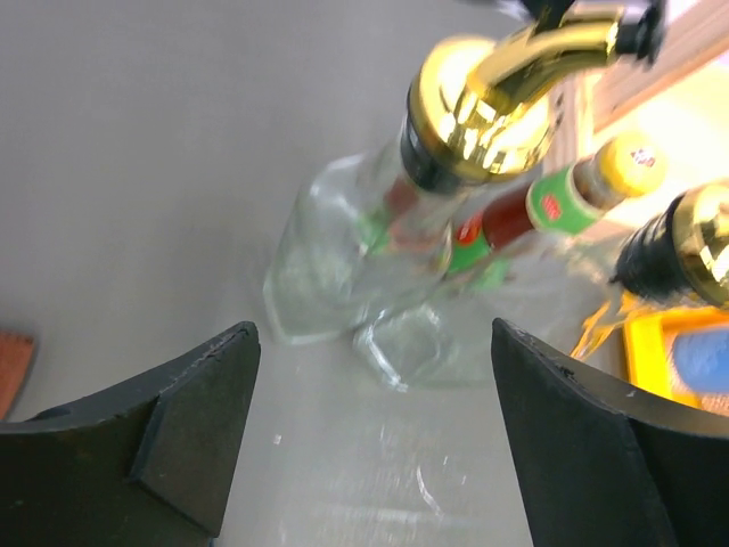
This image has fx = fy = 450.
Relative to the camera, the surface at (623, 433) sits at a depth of 2.7 in.
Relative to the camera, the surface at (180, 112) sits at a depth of 13.7 in.
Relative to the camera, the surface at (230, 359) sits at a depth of 4.8 in.
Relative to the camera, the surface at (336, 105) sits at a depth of 15.5 in.
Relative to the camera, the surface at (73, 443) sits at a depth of 2.4 in.
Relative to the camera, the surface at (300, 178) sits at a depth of 14.4 in.
